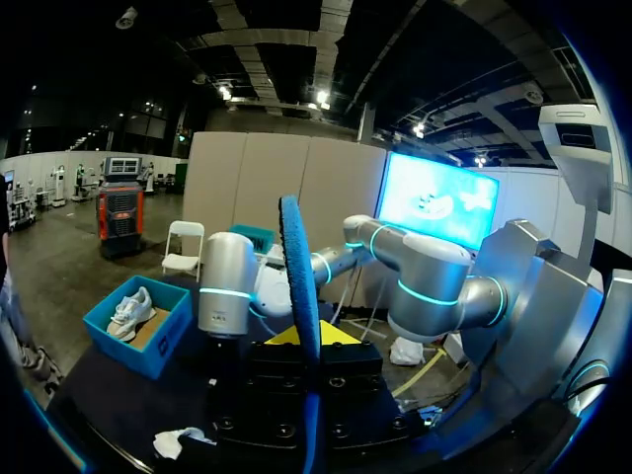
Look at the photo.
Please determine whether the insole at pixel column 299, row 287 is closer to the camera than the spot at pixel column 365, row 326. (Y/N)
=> Y
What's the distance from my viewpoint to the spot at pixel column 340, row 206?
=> ~2.14 m
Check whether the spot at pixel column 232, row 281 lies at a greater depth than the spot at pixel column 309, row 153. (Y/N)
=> N
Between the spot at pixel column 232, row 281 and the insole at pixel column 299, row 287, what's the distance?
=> ~0.29 m
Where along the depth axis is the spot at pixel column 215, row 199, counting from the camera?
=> ~2.31 m
